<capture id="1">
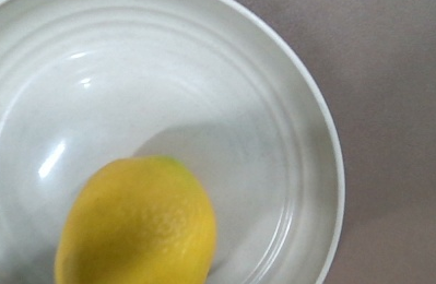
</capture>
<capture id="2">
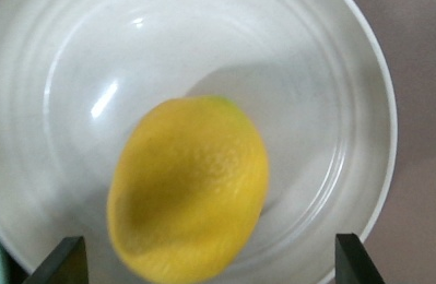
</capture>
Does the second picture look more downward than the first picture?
Yes

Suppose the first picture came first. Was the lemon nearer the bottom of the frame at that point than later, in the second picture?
Yes

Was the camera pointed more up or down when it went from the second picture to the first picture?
Up

